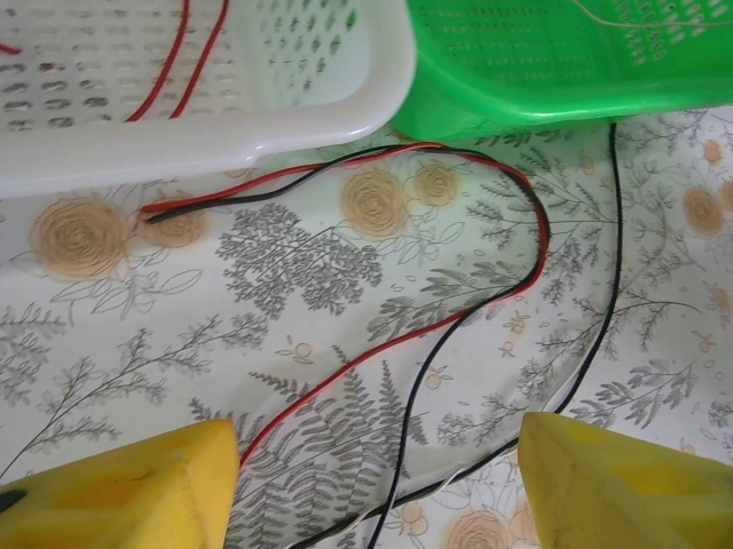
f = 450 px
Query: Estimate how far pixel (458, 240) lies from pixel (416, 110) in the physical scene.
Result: 7.9 centimeters
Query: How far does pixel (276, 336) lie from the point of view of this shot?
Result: 22.4 centimeters
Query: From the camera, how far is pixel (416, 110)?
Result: 23.0 centimeters
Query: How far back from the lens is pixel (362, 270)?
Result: 24.4 centimeters
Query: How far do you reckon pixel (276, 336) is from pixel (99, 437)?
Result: 8.8 centimeters
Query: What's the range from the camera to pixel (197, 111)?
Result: 22.8 centimeters
